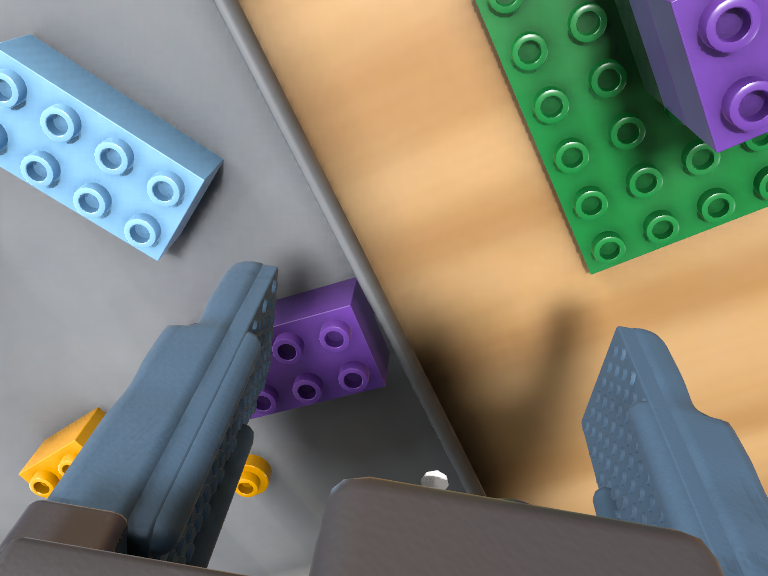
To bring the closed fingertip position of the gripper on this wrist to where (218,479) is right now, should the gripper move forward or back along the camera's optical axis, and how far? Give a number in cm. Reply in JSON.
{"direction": "back", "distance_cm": 3.5}

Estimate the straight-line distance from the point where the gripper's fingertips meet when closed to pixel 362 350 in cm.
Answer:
6.2

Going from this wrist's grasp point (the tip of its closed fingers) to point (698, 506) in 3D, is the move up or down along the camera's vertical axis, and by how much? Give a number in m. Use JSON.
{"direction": "down", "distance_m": 0.020}

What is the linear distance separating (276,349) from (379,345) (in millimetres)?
35

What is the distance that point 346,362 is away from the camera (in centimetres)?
21.9

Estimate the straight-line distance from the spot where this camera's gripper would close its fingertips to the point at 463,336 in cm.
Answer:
8.2

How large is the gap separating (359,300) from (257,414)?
0.053 meters

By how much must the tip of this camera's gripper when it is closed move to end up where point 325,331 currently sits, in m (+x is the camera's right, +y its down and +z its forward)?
(-0.030, 0.000, 0.052)

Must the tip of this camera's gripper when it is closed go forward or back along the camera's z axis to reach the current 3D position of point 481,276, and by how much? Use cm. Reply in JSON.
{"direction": "forward", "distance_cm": 6.9}

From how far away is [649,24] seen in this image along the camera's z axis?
5.88 inches

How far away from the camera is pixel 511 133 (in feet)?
0.666

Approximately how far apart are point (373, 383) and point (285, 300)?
0.132ft

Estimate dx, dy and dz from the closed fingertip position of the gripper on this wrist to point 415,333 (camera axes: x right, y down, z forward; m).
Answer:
(-0.001, 0.002, 0.082)

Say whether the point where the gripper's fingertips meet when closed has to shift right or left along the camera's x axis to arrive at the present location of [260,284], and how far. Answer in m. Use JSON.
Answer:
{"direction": "left", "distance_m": 0.037}

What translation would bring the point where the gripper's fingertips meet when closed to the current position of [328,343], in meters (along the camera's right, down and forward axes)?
(-0.029, 0.004, 0.055)

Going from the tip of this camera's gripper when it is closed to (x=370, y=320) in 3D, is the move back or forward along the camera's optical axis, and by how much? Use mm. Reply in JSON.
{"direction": "forward", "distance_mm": 68}

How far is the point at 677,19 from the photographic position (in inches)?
4.98

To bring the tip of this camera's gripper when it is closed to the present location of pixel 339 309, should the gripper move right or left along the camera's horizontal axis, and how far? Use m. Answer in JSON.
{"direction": "left", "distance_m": 0.025}

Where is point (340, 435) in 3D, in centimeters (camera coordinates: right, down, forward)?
(-1.6, 5.5, 25.8)

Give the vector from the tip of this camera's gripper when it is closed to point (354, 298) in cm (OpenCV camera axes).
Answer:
(-2.1, -1.0, 5.7)
